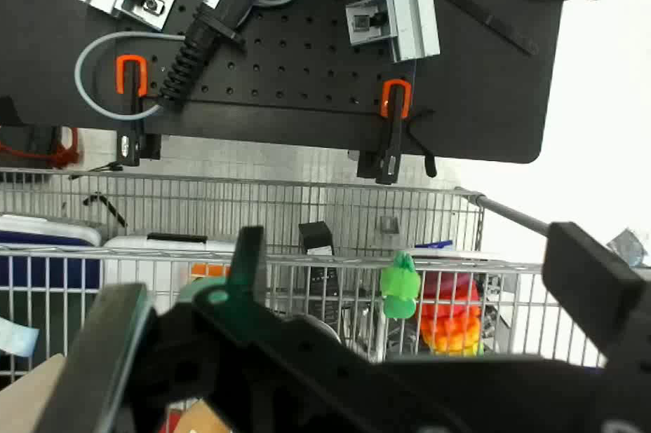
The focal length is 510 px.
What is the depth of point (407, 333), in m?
1.088
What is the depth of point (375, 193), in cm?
125.2
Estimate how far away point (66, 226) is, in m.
1.003
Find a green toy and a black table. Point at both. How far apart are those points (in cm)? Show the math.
Green toy: pixel (399, 287), depth ≈ 58.9 cm
Black table: pixel (287, 78), depth ≈ 54.1 cm
Offset in the image plane ≈ 26.2 cm
Depth offset = 58.9 − 54.1 = 4.8 cm
Straight-line distance = √(offset in the image plane² + depth offset²) = √(26.2² + 4.8²) = 26.6 cm
